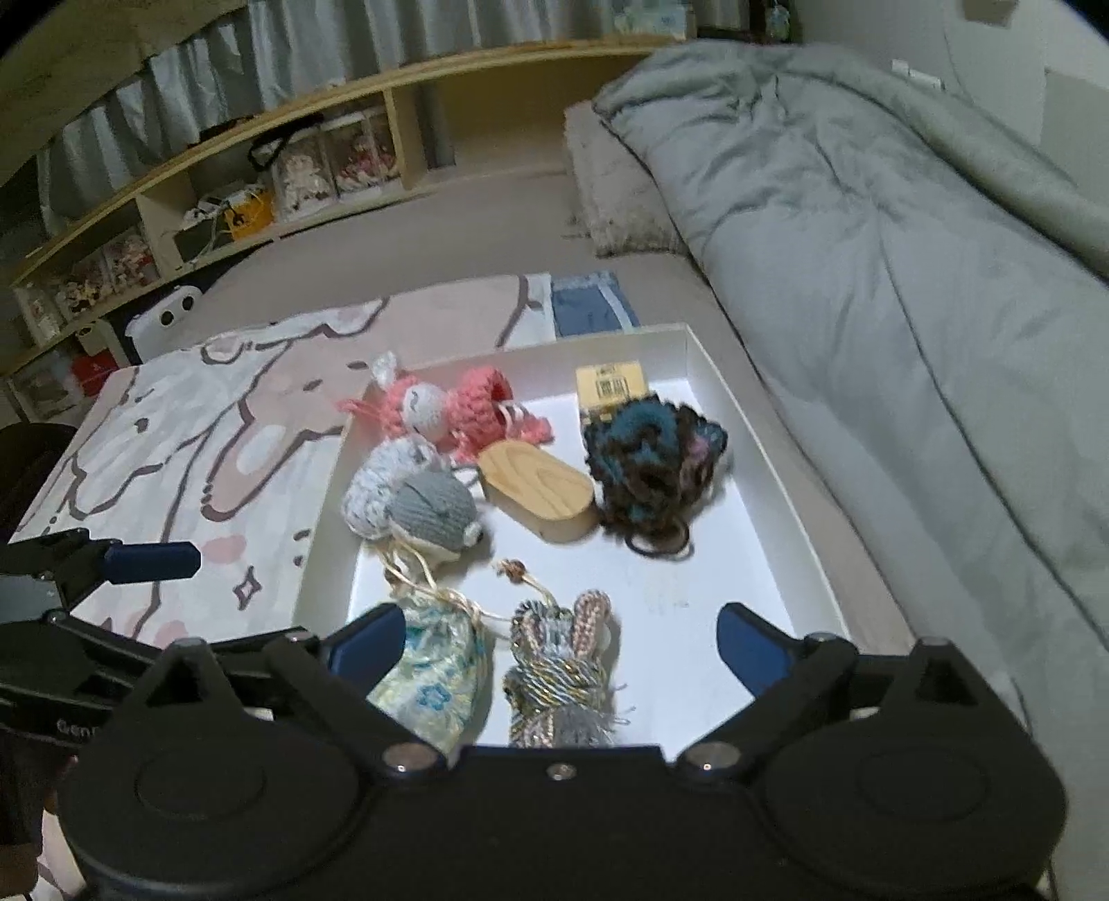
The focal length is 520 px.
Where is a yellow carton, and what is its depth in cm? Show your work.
Position in the image: (610, 385)
Opposite edges: (577, 397), (647, 385)
Apparent size = √((647 - 577)² + (397 - 385)²) = 71 px
True size ≈ 5.2 cm
Distance = focal length · true size / apparent size = 520 · 5.2 / 71 = 38.1 cm
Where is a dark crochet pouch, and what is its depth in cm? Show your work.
Position in the image: (651, 457)
Opposite edges: (617, 537), (667, 400)
Apparent size = √((667 - 617)² + (537 - 400)²) = 146 px
True size ≈ 8.6 cm
Distance = focal length · true size / apparent size = 520 · 8.6 / 146 = 30.6 cm
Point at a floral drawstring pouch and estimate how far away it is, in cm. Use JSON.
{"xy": [437, 672], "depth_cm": 22.3}
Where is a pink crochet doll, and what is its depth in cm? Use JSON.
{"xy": [443, 409], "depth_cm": 36.1}
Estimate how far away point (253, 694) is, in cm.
7.4
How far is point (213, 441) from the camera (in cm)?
42.7
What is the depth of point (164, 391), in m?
0.513
